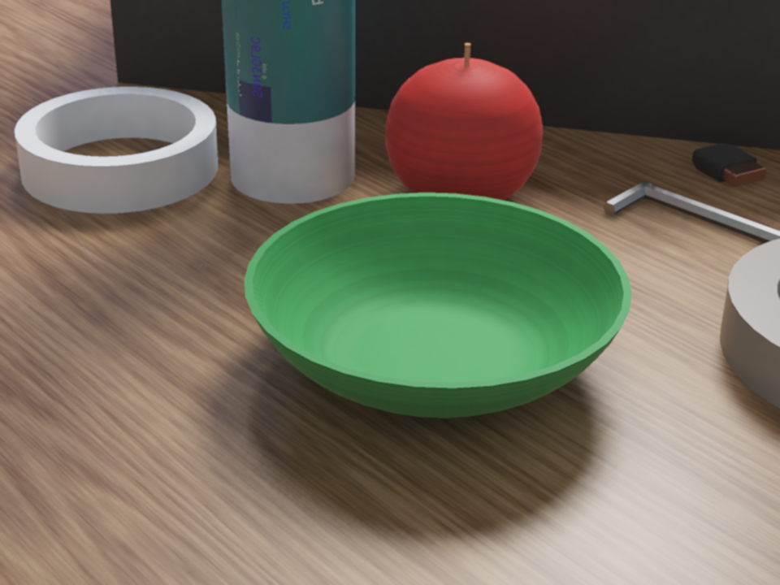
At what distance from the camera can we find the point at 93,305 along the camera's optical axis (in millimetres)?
540

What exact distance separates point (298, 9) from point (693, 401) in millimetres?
238

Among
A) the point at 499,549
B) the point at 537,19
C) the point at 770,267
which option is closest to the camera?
the point at 499,549

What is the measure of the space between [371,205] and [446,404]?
132 millimetres

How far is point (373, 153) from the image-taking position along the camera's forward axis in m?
0.672

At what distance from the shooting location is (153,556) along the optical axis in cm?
41.2

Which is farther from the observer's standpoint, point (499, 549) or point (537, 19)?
point (537, 19)

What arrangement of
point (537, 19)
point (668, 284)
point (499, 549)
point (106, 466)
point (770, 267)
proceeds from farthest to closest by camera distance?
point (537, 19)
point (668, 284)
point (770, 267)
point (106, 466)
point (499, 549)

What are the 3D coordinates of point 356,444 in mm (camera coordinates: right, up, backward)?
(-12, -53, -463)

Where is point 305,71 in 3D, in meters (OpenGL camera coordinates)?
(-0.038, 0.098, -0.590)

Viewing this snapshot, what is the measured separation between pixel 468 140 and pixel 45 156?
0.193 metres

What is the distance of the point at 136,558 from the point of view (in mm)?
412

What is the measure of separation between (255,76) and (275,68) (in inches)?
0.44

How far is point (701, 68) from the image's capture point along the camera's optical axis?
670 mm

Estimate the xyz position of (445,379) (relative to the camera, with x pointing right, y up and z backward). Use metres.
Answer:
(0.021, -0.032, -0.491)

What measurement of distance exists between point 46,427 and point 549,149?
0.316m

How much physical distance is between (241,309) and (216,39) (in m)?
0.235

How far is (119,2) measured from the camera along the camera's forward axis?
2.374ft

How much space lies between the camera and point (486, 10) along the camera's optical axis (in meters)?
0.680

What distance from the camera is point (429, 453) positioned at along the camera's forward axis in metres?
0.459

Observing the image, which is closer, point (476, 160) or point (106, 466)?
point (106, 466)

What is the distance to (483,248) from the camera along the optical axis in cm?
54.6

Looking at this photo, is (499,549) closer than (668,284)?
Yes
